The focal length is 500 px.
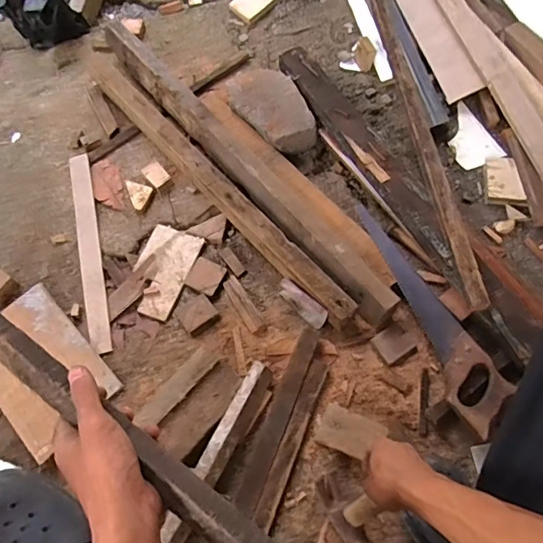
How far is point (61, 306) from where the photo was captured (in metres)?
0.910

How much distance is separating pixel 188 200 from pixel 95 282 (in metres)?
0.237

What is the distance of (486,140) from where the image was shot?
3.309 ft

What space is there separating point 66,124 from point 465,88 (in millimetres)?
847

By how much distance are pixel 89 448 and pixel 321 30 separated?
43.64 inches

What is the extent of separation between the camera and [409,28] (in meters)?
1.114

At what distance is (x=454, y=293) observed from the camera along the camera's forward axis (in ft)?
2.793

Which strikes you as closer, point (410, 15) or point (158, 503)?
point (158, 503)

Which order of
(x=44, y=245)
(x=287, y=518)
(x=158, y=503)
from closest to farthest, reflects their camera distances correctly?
(x=158, y=503) → (x=287, y=518) → (x=44, y=245)

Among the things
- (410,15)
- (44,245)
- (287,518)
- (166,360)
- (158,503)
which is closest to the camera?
(158,503)

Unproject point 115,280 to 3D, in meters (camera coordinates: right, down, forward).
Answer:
(-0.290, 0.016, 0.927)

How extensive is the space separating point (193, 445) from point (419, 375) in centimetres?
37.5

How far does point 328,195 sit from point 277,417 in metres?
0.443

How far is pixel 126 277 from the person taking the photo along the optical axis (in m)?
0.930

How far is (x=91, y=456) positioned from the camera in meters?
0.373

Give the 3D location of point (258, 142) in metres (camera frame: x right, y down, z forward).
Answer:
(-0.025, -0.256, 0.993)

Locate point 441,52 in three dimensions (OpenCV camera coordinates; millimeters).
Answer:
(363, -467, 1066)

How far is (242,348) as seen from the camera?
86.0cm

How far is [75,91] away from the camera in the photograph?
114.5 cm

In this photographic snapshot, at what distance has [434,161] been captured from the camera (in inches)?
35.04

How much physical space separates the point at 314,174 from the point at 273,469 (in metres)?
0.571

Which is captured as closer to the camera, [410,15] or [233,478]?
[233,478]
